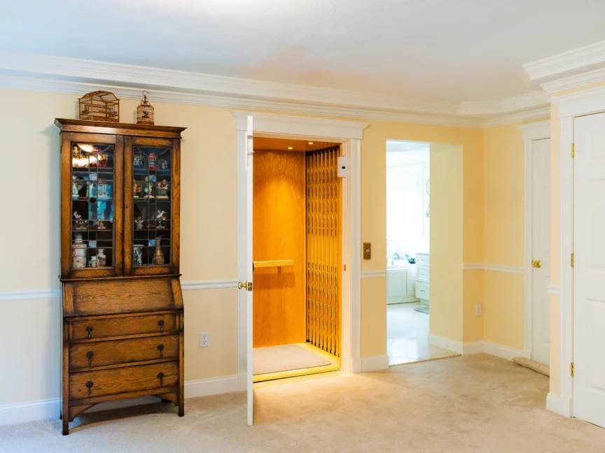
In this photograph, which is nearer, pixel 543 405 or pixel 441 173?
pixel 543 405

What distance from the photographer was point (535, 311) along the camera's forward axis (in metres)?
4.92

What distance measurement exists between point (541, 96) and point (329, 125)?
183 centimetres

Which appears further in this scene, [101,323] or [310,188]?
[310,188]

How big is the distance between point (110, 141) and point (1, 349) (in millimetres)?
1594

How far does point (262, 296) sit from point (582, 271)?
9.97ft

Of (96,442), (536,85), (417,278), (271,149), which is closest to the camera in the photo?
(96,442)

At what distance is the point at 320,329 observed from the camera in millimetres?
5379

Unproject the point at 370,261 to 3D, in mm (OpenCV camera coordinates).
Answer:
(621, 325, 4797)

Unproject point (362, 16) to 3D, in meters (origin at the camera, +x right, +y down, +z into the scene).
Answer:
(0.31, -1.10, 2.73)

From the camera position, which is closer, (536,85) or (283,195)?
(536,85)

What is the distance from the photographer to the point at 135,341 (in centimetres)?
350

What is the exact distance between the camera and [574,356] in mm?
3645

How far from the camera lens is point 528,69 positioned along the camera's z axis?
3.65m

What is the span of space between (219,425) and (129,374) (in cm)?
69

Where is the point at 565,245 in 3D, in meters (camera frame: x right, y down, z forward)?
(1.85, 0.13, 3.67)

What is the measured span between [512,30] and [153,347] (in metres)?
3.00

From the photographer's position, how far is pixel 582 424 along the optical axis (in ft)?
11.5

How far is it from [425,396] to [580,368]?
1.12m

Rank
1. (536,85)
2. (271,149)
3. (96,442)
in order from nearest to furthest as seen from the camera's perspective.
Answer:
1. (96,442)
2. (536,85)
3. (271,149)

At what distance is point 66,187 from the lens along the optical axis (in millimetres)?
3434

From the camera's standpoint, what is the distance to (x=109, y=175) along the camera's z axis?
3.57m

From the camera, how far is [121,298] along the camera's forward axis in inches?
139
